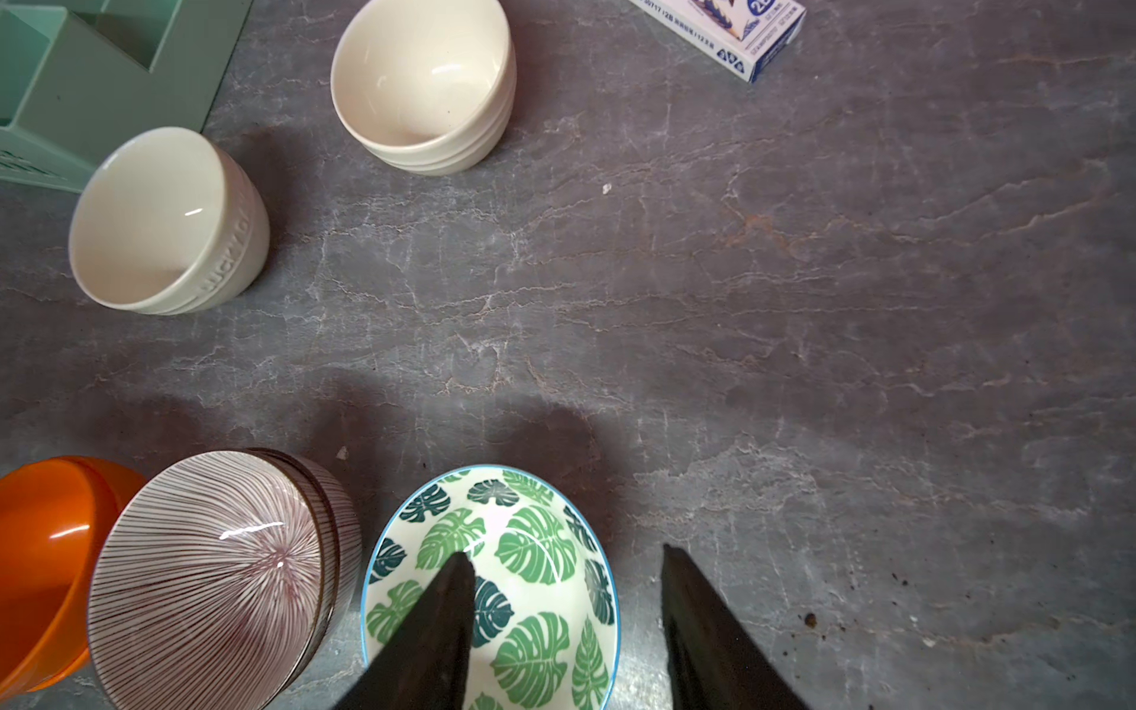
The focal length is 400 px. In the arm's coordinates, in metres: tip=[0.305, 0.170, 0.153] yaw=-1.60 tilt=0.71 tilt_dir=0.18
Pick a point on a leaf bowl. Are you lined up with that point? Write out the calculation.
Leaf bowl: at (546, 625)
Going straight down, the gripper lands at: (605, 500)
Gap right in the picture ~ -0.031 m
Gap up in the picture ~ -0.058 m
Picture right, in the arm's axes = (cos(yaw), sin(yaw)) = (cos(-1.60), sin(-1.60)) = (-0.029, -1.000)
Picture up, in the arm's axes = (-sin(yaw), cos(yaw)) = (1.000, -0.029)
Move = gap right * picture right + gap up * picture up = -0.031 * (-0.029, -1.000) + (-0.058) * (1.000, -0.029) = (-0.057, 0.033) m
Target = tip + move = (0.305, 0.170) + (-0.057, 0.033) = (0.248, 0.203) m
Distance to move = sqrt((-0.057)**2 + 0.033**2) = 0.066 m
Lined up (within 0.02 m)? 0.066 >= 0.02, so no
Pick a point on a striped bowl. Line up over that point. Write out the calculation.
Striped bowl: at (226, 570)
Going straight down, the gripper lands at: (605, 500)
Gap right in the picture ~ -0.209 m
Gap up in the picture ~ -0.037 m
Picture right, in the arm's axes = (cos(yaw), sin(yaw)) = (cos(-1.60), sin(-1.60)) = (-0.029, -1.000)
Picture up, in the arm's axes = (-sin(yaw), cos(yaw)) = (1.000, -0.029)
Move = gap right * picture right + gap up * picture up = -0.209 * (-0.029, -1.000) + (-0.037) * (1.000, -0.029) = (-0.031, 0.210) m
Target = tip + move = (0.305, 0.170) + (-0.031, 0.210) = (0.274, 0.380) m
Distance to move = sqrt((-0.031)**2 + 0.210**2) = 0.212 m
Lined up already (within 0.02 m)? 0.212 >= 0.02, so no
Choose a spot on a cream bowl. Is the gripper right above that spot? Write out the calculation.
Cream bowl: at (167, 245)
Going straight down, the gripper lands at: (605, 500)
Gap right in the picture ~ -0.318 m
Gap up in the picture ~ 0.160 m
Picture right, in the arm's axes = (cos(yaw), sin(yaw)) = (cos(-1.60), sin(-1.60)) = (-0.029, -1.000)
Picture up, in the arm's axes = (-sin(yaw), cos(yaw)) = (1.000, -0.029)
Move = gap right * picture right + gap up * picture up = -0.318 * (-0.029, -1.000) + 0.160 * (1.000, -0.029) = (0.169, 0.313) m
Target = tip + move = (0.305, 0.170) + (0.169, 0.313) = (0.474, 0.483) m
Distance to move = sqrt(0.169**2 + 0.313**2) = 0.356 m
Lined up (within 0.02 m)? 0.356 >= 0.02, so no
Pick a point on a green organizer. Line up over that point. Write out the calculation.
Green organizer: at (112, 70)
Going straight down, the gripper lands at: (605, 500)
Gap right in the picture ~ -0.337 m
Gap up in the picture ~ 0.265 m
Picture right, in the arm's axes = (cos(yaw), sin(yaw)) = (cos(-1.60), sin(-1.60)) = (-0.029, -1.000)
Picture up, in the arm's axes = (-sin(yaw), cos(yaw)) = (1.000, -0.029)
Move = gap right * picture right + gap up * picture up = -0.337 * (-0.029, -1.000) + 0.265 * (1.000, -0.029) = (0.275, 0.329) m
Target = tip + move = (0.305, 0.170) + (0.275, 0.329) = (0.580, 0.499) m
Distance to move = sqrt(0.275**2 + 0.329**2) = 0.429 m
Lined up already (within 0.02 m)? 0.429 >= 0.02, so no
